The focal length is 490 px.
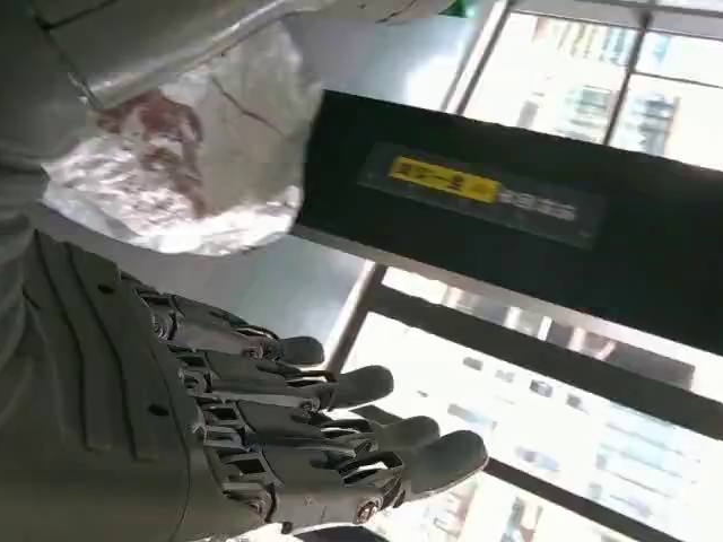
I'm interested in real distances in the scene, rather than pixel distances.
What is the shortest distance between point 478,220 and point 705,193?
0.174 metres

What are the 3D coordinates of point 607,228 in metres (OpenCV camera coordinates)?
(0.194, -0.033, 0.382)

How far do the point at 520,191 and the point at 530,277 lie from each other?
0.077 meters

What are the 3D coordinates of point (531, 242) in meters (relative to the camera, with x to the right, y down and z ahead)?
(0.137, -0.023, 0.393)

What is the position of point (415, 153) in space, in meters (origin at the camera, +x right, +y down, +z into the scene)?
(0.050, -0.109, 0.451)

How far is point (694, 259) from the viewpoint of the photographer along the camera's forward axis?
1.174ft

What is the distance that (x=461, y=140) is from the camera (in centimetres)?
44.4

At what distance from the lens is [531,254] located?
0.390 m

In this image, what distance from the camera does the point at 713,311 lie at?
1.121ft

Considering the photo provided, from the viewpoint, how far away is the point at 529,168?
0.417 m

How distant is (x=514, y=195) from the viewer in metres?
0.411

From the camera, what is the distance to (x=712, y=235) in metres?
0.361

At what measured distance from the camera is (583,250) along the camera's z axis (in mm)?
380

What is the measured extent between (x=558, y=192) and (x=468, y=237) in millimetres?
83

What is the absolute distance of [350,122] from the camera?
1.582 feet
